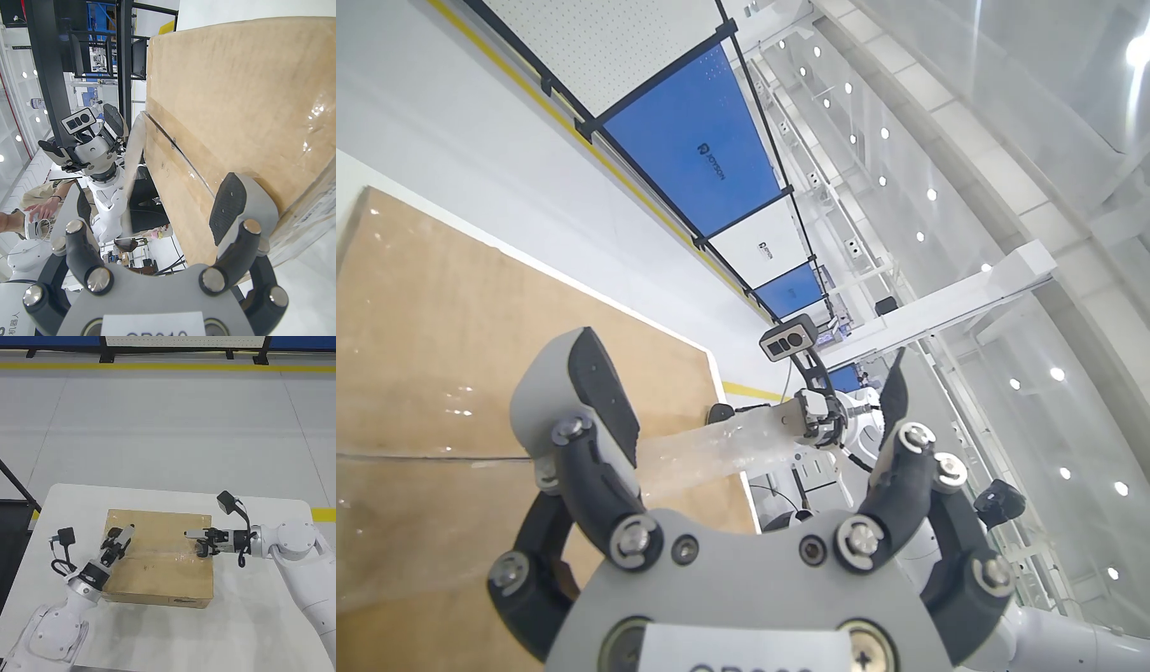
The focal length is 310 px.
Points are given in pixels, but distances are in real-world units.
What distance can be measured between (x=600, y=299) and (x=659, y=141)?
7.869 feet

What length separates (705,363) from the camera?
381mm

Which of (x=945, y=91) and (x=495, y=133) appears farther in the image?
(x=945, y=91)

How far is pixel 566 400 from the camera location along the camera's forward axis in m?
0.08

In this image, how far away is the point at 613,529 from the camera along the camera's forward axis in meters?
0.07

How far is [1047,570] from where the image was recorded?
178.78 inches

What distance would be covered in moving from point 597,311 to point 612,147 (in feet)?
7.95

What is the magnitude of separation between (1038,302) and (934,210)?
2.40 meters

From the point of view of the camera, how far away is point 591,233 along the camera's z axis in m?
1.63

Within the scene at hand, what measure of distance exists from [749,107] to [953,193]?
4907 mm

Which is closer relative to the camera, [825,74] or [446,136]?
[446,136]

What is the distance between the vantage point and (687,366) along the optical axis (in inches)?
13.18

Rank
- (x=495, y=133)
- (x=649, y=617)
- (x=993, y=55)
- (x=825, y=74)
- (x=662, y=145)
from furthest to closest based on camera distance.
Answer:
(x=825, y=74) → (x=993, y=55) → (x=662, y=145) → (x=495, y=133) → (x=649, y=617)

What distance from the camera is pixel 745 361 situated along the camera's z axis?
3.16 metres

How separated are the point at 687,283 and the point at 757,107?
1.41 m

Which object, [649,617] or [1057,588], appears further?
[1057,588]

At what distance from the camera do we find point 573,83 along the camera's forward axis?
1.69 m

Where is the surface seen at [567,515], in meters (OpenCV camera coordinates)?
(-0.049, 0.048, 0.079)

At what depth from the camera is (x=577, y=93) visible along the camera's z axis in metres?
1.74

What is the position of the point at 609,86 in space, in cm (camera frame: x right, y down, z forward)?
(-86.4, -151.6, 175.9)

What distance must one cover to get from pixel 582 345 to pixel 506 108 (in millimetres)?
1993

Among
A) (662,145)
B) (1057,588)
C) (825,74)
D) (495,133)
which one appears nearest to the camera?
(495,133)

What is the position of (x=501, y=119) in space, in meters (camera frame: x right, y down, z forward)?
(-1.143, -0.995, 1.298)
